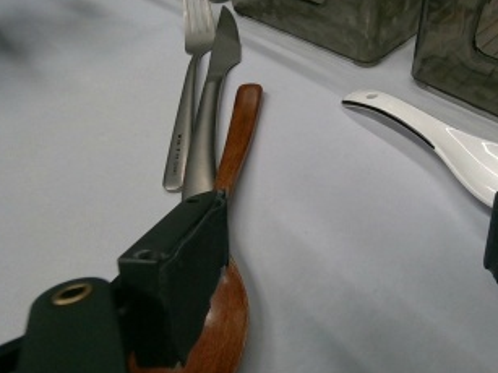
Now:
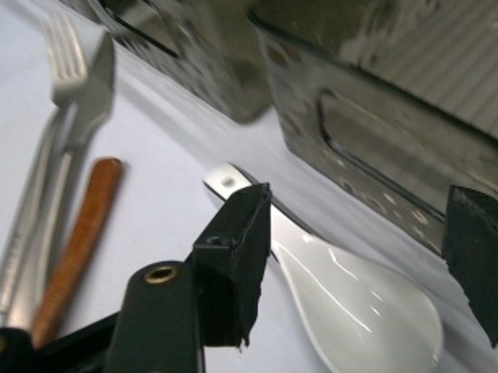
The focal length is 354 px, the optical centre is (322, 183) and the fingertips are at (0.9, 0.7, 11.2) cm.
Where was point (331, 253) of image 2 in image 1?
[484, 145]
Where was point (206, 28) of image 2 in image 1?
out of view
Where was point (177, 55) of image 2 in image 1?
[320, 4]
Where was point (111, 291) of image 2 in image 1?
[270, 176]
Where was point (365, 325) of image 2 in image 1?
out of view
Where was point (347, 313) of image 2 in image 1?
out of view
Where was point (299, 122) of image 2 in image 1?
[445, 39]
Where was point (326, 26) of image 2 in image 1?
out of view
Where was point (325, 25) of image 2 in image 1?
out of view
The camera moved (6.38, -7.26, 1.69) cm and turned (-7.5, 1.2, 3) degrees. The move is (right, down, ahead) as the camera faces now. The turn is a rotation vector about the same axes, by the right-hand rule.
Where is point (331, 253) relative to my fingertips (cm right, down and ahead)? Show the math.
Same point in image 1: (484, 145)
Lens distortion: small
Corrected for the turn = (484, 145) rotated by (7.5, -1.2, -3) degrees = (475, 89)
Parallax in y = 89 − 253 = -164 px
Pixels from centre = 89 − 183 = -94 px
Depth = (focal length × move down − pixels from centre × move ahead) / parallax = (354 × (-7.26) − (-94) × 1.69) / (-164) = (-2570.04 − (-158.86)) / (-164) = -2411.18 / (-164) = 14.7 cm
Right of the camera = (x − centre x) × depth / focal length = (331 − 322) × 14.7 / 354 = 0.4 cm
Down from the camera = (y − centre y) × depth / focal length = (253 − 183) × 14.7 / 354 = 2.9 cm
From the fingertips = (right, down, depth) − fingertips = (0.4, 2.9, 14.7) − (0.9, 0.7, 11.2) = (-0.5, 2.2, 3.5) cm
Is that point where the fingertips would close? no
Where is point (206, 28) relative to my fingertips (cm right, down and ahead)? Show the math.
Same point in image 1: out of view, so can't triangulate
Depth by eye ≈ 15.0 cm
Right of the camera = (x − centre x) × depth / focal length = (206 − 322) × 15.0 / 354 = -4.9 cm
Down from the camera = (y − centre y) × depth / focal length = (28 − 183) × 15.0 / 354 = -6.6 cm
From the fingertips = (right, down, depth) − fingertips = (-4.9, -6.6, 15.0) − (0.9, 0.7, 11.2) = (-5.8, -7.3, 3.8) cm
Is that point where the fingertips would close? no
